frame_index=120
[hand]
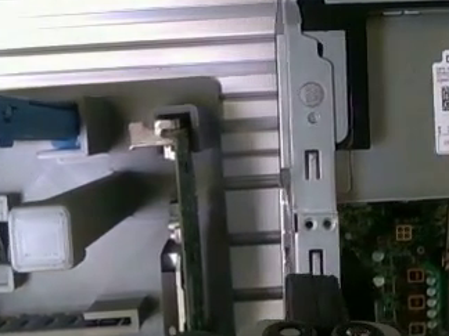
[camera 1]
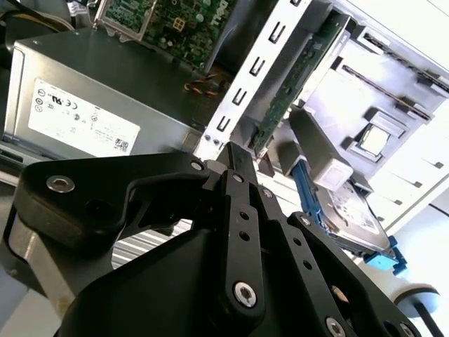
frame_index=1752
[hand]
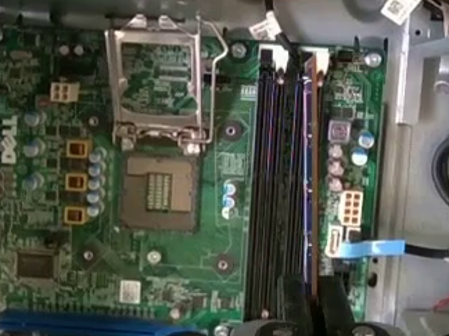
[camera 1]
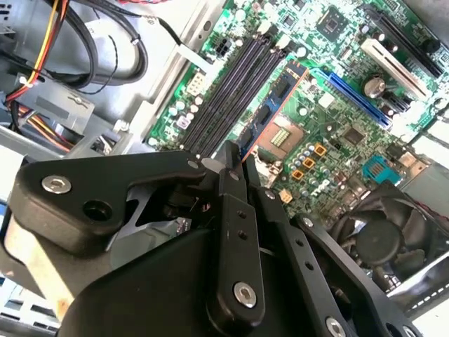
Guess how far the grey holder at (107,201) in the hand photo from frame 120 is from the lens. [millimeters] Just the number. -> 320
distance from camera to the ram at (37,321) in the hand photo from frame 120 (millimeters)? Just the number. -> 383
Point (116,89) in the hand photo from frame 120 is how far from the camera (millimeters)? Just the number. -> 376
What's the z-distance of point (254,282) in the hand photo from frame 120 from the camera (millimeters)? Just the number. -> 387
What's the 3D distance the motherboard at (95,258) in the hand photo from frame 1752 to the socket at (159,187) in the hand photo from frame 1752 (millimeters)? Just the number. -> 55
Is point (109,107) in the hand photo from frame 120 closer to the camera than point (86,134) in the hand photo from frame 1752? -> nope
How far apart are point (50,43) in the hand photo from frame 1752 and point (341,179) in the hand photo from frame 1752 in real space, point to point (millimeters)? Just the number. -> 172
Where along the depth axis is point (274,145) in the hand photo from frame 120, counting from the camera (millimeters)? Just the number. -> 376
